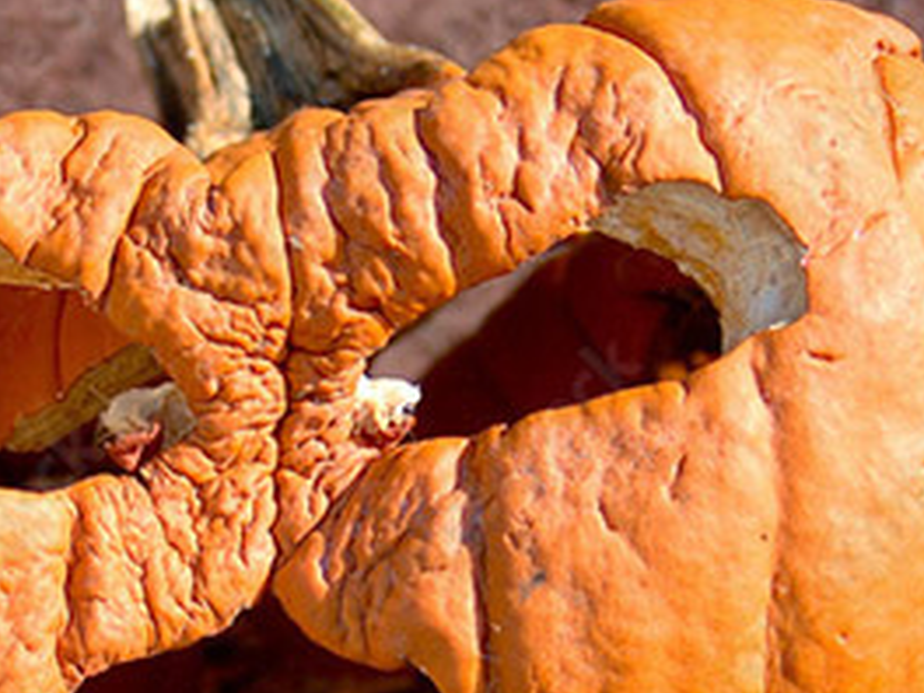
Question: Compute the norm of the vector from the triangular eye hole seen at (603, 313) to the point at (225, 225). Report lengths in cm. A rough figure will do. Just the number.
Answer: 10

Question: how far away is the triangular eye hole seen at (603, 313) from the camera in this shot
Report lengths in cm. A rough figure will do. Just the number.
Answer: 51

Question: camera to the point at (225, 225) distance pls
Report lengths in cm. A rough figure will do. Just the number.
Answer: 43

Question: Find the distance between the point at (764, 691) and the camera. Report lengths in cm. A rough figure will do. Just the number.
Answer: 44

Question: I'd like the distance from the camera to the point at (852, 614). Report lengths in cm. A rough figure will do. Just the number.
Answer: 44

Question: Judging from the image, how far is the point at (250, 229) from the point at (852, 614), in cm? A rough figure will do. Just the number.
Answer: 10

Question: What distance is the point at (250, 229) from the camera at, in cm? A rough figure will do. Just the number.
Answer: 43

